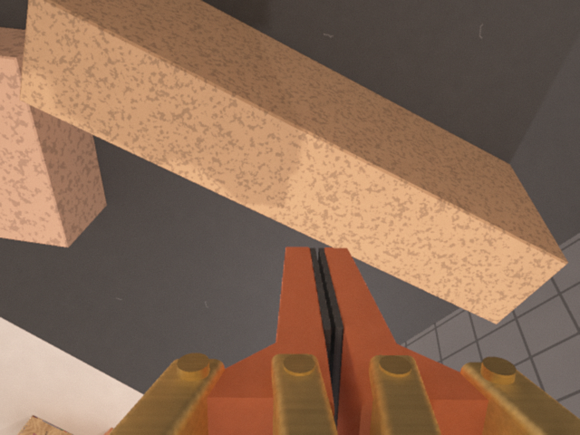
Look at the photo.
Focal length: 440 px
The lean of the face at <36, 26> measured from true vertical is 90 deg.
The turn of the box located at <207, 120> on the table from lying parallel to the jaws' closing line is 24 deg.
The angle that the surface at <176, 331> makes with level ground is 0 deg.
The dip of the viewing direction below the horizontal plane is 55 deg.
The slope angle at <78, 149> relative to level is 90 deg.
